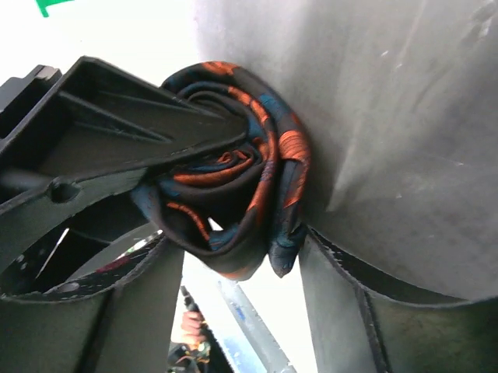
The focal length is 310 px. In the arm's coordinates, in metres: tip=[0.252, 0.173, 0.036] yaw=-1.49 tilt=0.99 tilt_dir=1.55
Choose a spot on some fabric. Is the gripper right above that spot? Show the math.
Fabric: at (247, 188)
Going straight down, the gripper lands at: (285, 207)
Error right in the picture ≈ 0.007 m, ignoring height (the point only appears left of the landing spot because of the viewpoint)
Error up in the picture ≈ 0.035 m
Picture right, in the arm's axes = (cos(yaw), sin(yaw)) = (cos(-1.49), sin(-1.49)) = (0.081, -0.997)
Picture up, in the arm's axes = (-sin(yaw), cos(yaw)) = (0.997, 0.081)
Move = error right × picture right + error up × picture up = 0.007 × (0.081, -0.997) + 0.035 × (0.997, 0.081) = (0.035, -0.004) m
Goal = tip + move = (0.252, 0.173) + (0.035, -0.004) = (0.287, 0.169) m
Distance to move = √(0.035² + (-0.004)²) = 0.035 m
Lined up (within 0.02 m)? 0.035 ≥ 0.02, so no
